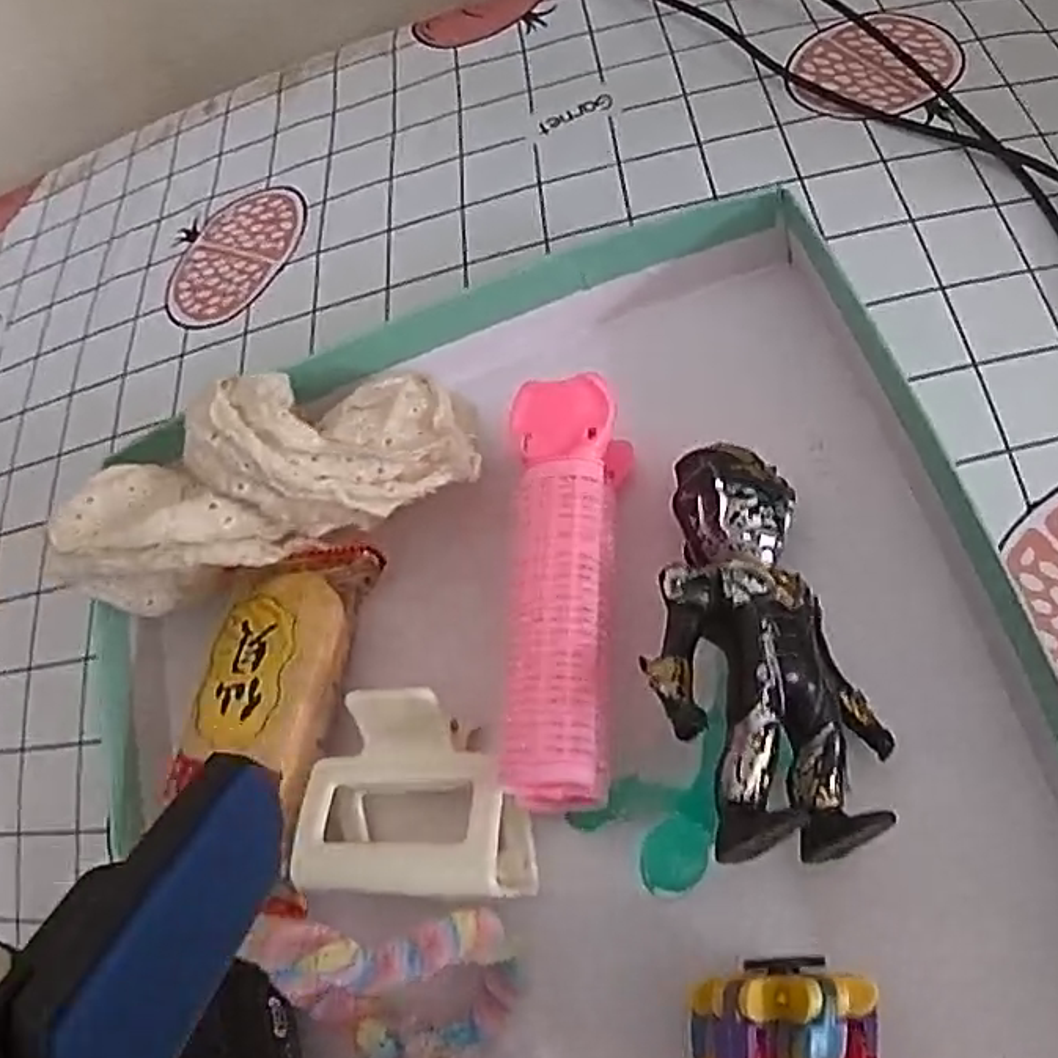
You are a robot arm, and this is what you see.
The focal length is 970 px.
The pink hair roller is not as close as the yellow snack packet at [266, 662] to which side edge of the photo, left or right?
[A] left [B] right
A
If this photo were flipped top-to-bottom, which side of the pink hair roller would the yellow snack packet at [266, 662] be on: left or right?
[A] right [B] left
B
